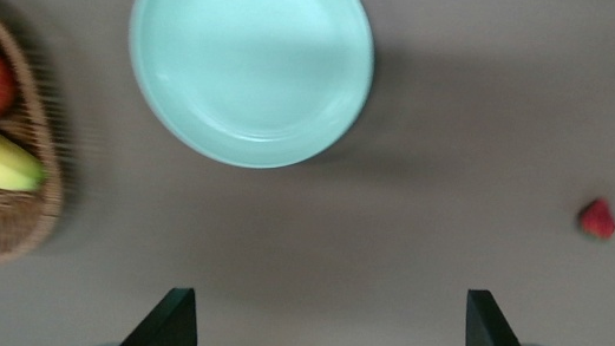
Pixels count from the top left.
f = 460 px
1. gap between jaw tips and the pale green plate seen at (253,49)?
Options: 0.14 m | 0.28 m
0.28 m
2. What's the spacing between the jaw tips and the wicker basket seen at (33,209)?
Options: 0.17 m | 0.26 m | 0.11 m | 0.41 m
0.41 m
